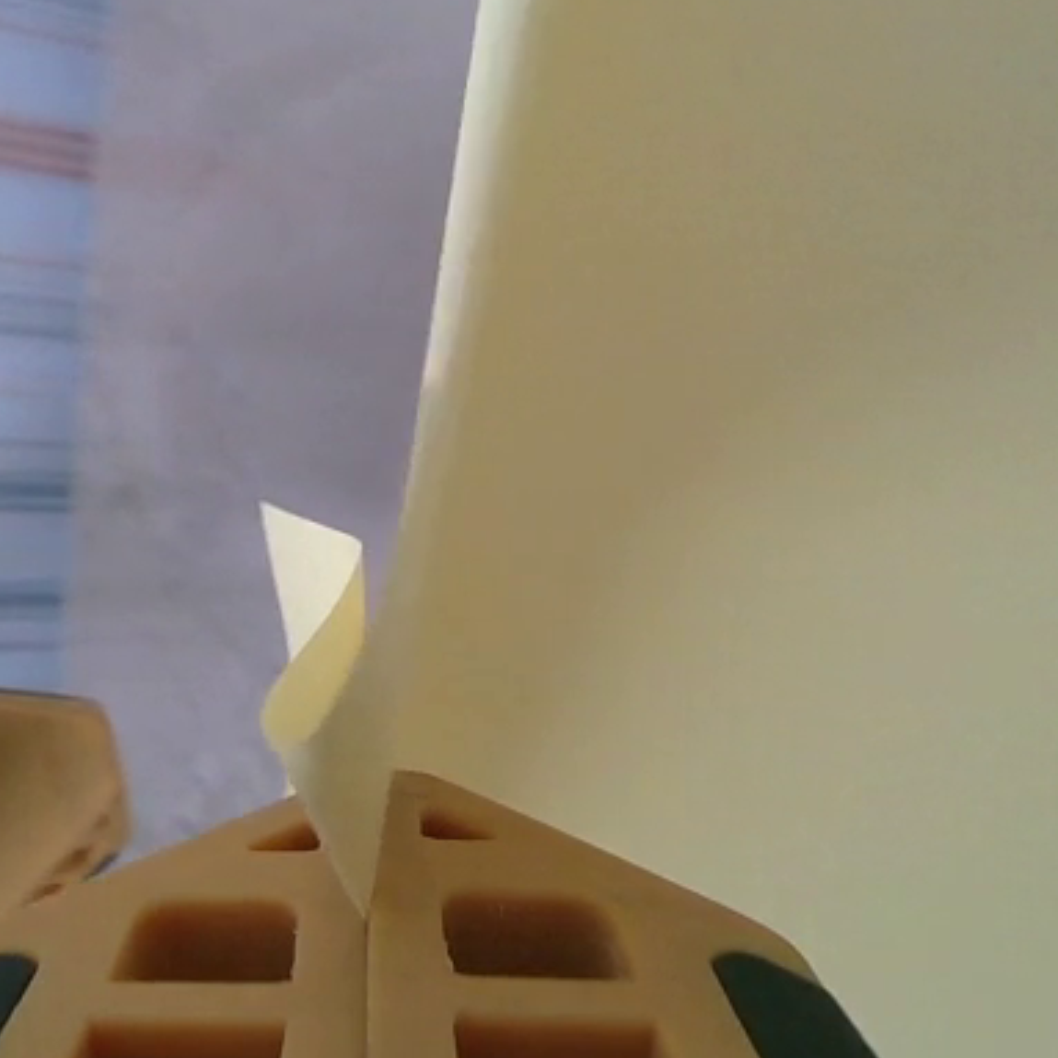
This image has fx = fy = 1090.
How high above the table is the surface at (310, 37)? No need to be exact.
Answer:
0.00 m
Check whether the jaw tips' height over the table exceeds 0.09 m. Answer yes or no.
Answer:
yes
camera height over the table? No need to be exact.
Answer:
0.19 m
